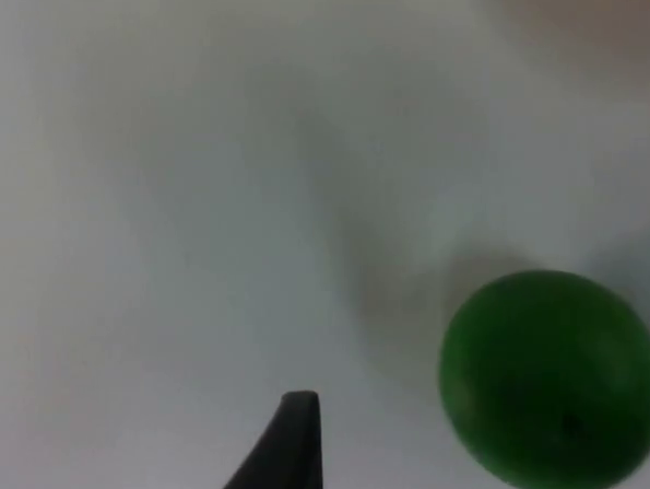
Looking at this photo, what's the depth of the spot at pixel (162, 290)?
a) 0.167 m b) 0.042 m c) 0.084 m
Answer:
a) 0.167 m
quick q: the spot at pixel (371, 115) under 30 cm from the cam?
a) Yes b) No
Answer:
a) Yes
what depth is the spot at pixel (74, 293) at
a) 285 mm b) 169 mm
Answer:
b) 169 mm
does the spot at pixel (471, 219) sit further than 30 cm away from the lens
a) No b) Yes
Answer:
a) No
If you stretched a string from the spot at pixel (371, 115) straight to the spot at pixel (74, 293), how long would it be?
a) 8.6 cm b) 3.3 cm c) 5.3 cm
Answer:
a) 8.6 cm
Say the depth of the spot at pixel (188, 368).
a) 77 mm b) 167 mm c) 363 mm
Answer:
b) 167 mm
